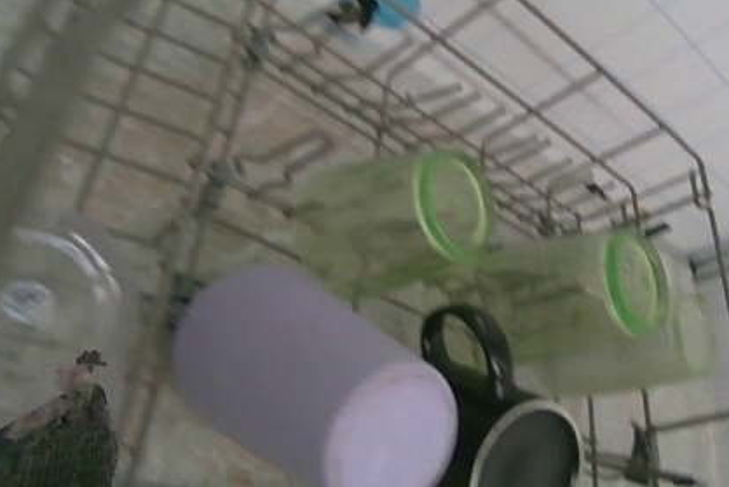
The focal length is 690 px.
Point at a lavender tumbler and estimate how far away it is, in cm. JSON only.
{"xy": [279, 363], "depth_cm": 27.1}
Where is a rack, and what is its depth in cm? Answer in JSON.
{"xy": [170, 82], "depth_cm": 42.4}
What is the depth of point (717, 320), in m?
0.94
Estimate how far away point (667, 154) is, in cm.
78.4
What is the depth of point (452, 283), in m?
0.44
